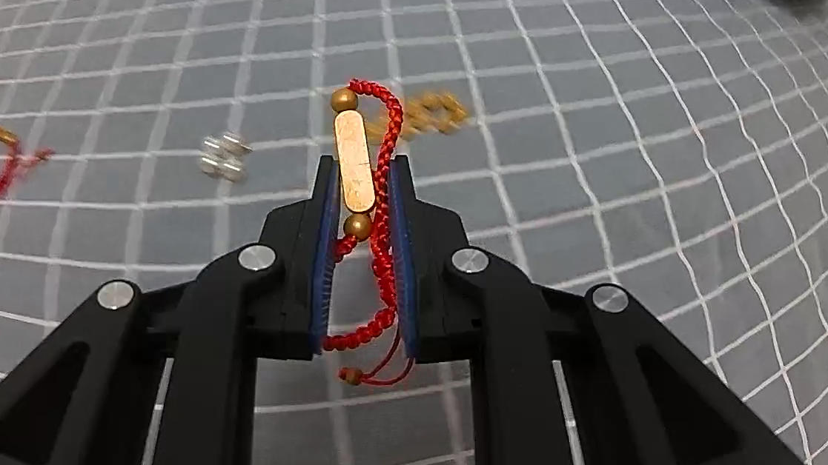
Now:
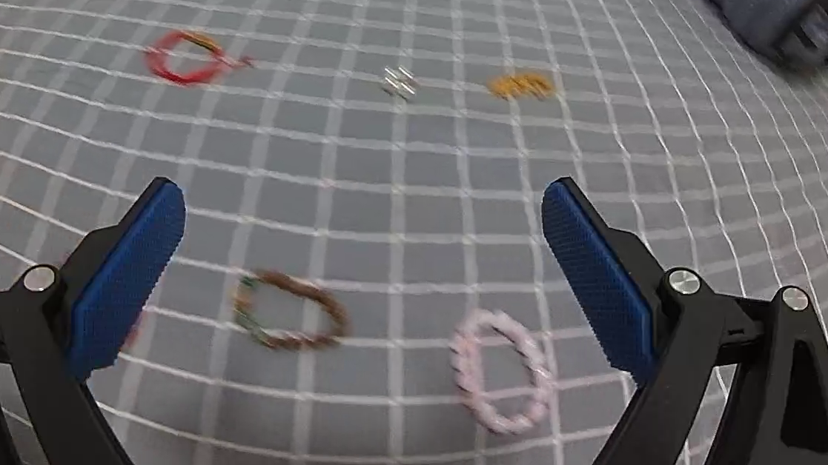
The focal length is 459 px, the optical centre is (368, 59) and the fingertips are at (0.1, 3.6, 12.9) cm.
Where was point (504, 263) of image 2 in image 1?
[394, 435]
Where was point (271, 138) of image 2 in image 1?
[63, 271]
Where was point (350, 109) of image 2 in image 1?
[154, 211]
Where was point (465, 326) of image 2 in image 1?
out of view
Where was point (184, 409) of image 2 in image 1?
out of view
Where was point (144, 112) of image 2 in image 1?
out of view
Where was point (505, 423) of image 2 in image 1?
out of view
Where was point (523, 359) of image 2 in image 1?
out of view
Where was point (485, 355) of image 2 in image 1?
out of view
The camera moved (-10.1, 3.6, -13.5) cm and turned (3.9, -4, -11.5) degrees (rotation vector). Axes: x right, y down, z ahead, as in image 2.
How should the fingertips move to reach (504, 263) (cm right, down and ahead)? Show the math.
Match in image 1: (394, 435)
Lens distortion: too large to triangulate
Depth by eye ≈ 27.1 cm
Right of the camera ≈ 8.9 cm
Down from the camera ≈ 13.4 cm
From the fingertips = (right, down, depth) − fingertips = (8.9, 13.4, 27.1) − (0.1, 3.6, 12.9) = (8.8, 9.8, 14.2) cm
Would the fingertips close on that exact spot? no
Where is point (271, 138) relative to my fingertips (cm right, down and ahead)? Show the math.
Match in image 1: (63, 271)
Lens distortion: too large to triangulate
Depth by eye ≈ 32.6 cm
Right of the camera ≈ -7.1 cm
Down from the camera ≈ 5.7 cm
From the fingertips = (right, down, depth) − fingertips = (-7.1, 5.7, 32.6) − (0.1, 3.6, 12.9) = (-7.2, 2.1, 19.7) cm
Would the fingertips close on that exact spot? no
